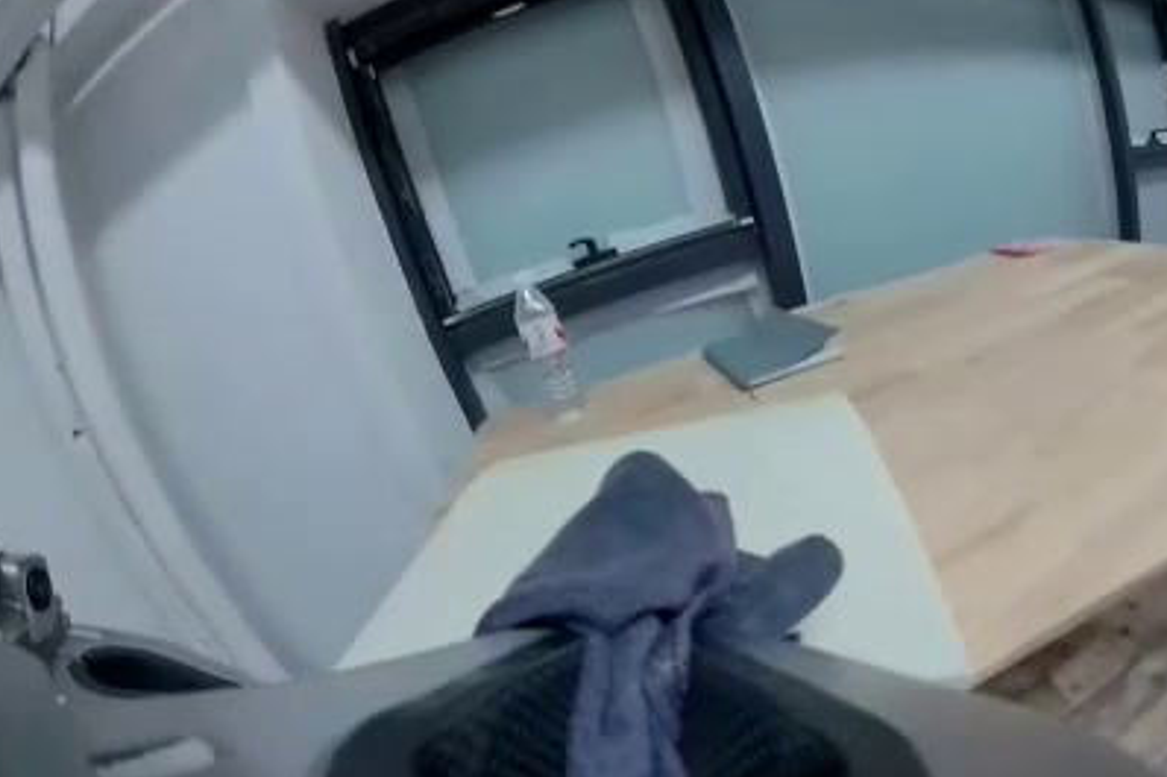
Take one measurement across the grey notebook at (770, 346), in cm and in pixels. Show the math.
True size ~ 17.1 cm
Opposite edges: (715, 367), (828, 326)
Size in pixels = sqrt((828 - 715)**2 + (367 - 326)**2) = 120 px
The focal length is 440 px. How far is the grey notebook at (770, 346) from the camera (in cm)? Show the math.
Depth = focal length * true size / size in pixels = 440 * 17.1 / 120 = 62.7 cm
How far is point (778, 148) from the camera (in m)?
1.081
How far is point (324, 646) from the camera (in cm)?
106.9
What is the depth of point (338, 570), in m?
0.986
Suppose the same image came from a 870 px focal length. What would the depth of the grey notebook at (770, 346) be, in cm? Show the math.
Depth = focal length * true size / size in pixels = 870 * 17.1 / 120 = 124.0 cm
